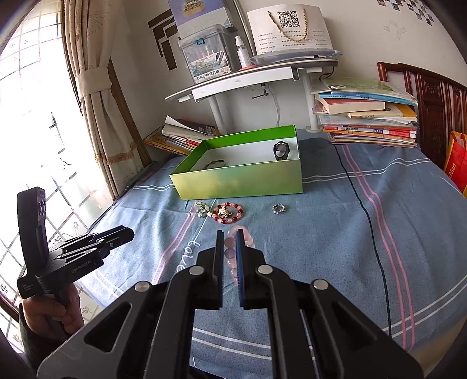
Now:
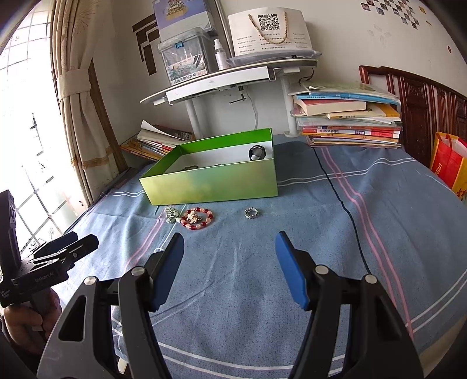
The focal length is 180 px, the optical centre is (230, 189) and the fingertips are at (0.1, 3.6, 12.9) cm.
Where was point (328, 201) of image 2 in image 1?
[348, 199]
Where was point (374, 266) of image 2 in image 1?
[386, 261]
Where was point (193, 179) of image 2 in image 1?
[222, 176]
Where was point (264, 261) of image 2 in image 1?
[291, 254]
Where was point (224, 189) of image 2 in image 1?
[252, 185]
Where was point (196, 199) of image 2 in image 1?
[226, 194]
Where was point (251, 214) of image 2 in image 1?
[278, 210]
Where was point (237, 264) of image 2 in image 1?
[267, 257]
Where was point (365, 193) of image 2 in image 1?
[381, 193]
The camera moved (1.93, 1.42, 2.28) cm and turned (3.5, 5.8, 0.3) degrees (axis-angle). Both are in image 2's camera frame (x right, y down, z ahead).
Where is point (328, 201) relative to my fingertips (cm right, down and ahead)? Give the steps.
Same point in image 1: (348, 199)
Lens distortion: too large to triangulate
Depth ~ 26.2 cm
Right of the camera ~ 15.9 cm
Down from the camera ~ 2.0 cm
From the fingertips = (right, down, depth) - fingertips = (15.9, 2.0, 26.2) - (0.1, 3.6, 12.9) = (15.8, -1.6, 13.3) cm
Between the fingers? no
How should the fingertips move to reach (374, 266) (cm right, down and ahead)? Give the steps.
Same point in image 1: (386, 261)
Lens distortion: too large to triangulate
Depth ~ 14.4 cm
Right of the camera ~ 16.7 cm
Down from the camera ~ 8.9 cm
From the fingertips = (right, down, depth) - fingertips = (16.7, 8.9, 14.4) - (0.1, 3.6, 12.9) = (16.6, 5.3, 1.5) cm
Between the fingers? no
